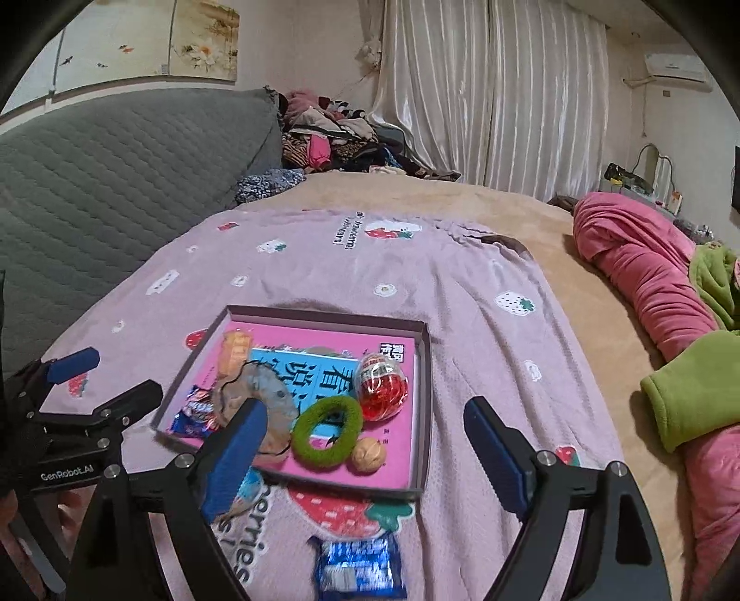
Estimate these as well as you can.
the walnut vs the red egg toy farther	the red egg toy
width across the red egg toy	5.6 cm
line length the red egg toy at (382, 386) to the shallow box at (423, 370)	8.1 cm
